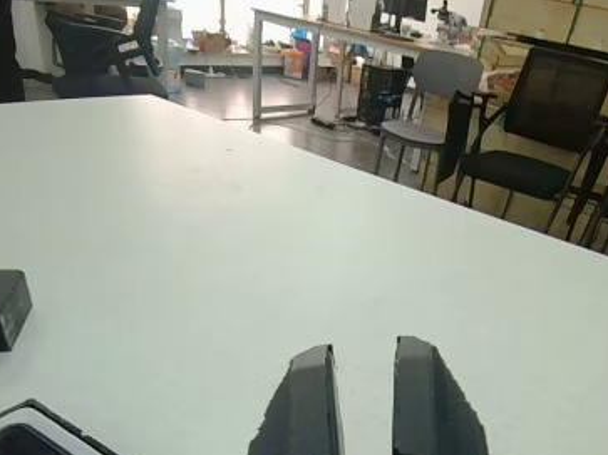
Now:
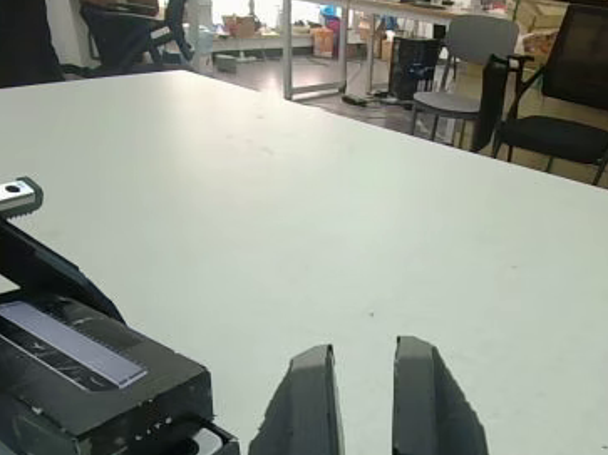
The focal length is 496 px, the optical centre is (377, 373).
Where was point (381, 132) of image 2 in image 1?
[348, 171]
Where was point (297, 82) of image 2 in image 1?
[266, 102]
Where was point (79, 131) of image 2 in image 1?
[41, 158]
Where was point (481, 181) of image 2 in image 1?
[442, 226]
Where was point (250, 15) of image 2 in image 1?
[220, 32]
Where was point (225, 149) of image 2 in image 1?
[192, 185]
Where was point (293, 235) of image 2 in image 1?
[259, 280]
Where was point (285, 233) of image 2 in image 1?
[251, 278]
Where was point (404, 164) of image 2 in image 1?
[370, 207]
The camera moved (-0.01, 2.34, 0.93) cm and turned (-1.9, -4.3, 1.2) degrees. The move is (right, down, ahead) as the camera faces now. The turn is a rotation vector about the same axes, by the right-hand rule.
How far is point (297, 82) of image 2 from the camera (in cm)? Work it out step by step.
In image 1: (266, 102)
Lens distortion: small
Corrected for the turn = (266, 102) rotated by (1.9, 4.3, -1.2) degrees = (297, 86)
Disparity in y = 86 - 82 = 4 px, too small to triangulate
Estimated depth ≈ 346.1 cm
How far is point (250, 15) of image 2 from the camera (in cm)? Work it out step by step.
In image 1: (220, 32)
Lens distortion: small
Corrected for the turn = (220, 32) rotated by (1.9, 4.3, -1.2) degrees = (250, 18)
Disparity in y = 18 - 15 = 3 px, too small to triangulate
Estimated depth ≈ 341.5 cm
